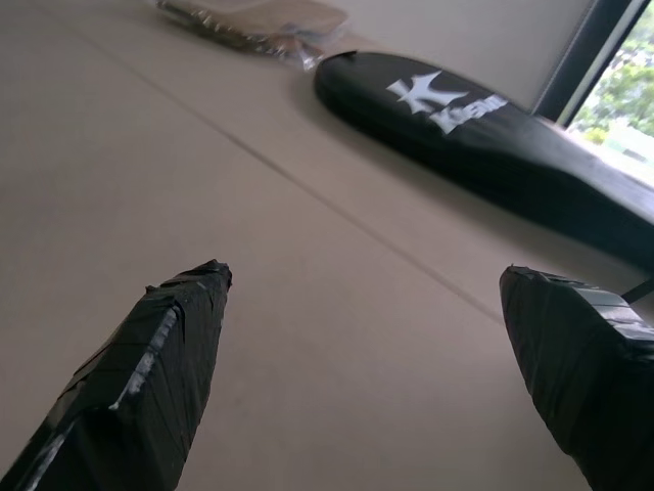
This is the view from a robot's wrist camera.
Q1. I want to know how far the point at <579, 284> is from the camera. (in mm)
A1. Looks like 77 millimeters.

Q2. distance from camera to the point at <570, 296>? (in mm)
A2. Close to 75 millimeters.

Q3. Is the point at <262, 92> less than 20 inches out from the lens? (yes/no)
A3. yes

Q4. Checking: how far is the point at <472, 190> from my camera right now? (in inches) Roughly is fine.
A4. It's about 13 inches away.

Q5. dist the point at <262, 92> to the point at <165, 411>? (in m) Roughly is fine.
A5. 0.37 meters or so.

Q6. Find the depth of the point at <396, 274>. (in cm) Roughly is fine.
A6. I'd estimate 24 centimeters.

